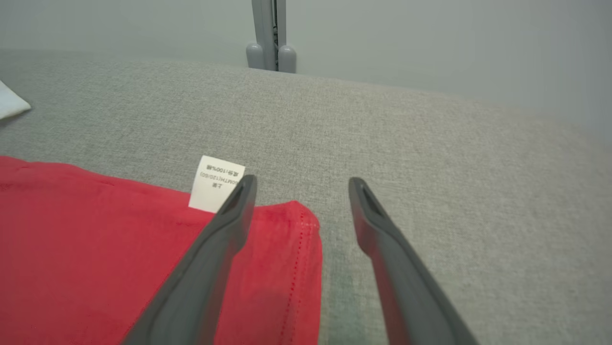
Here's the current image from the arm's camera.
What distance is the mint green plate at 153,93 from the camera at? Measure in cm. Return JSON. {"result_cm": null}
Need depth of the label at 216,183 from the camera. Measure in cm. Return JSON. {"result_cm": 13.2}
